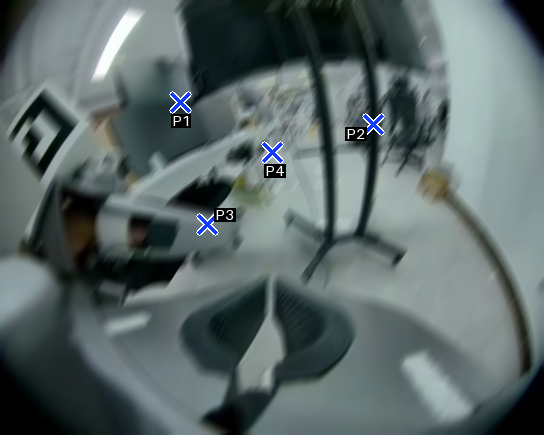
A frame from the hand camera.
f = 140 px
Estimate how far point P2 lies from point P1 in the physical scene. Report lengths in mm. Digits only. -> 785
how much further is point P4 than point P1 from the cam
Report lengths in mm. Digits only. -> 2957
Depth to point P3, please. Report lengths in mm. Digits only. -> 91
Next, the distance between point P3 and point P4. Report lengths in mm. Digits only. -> 3703
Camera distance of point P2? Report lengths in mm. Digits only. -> 376
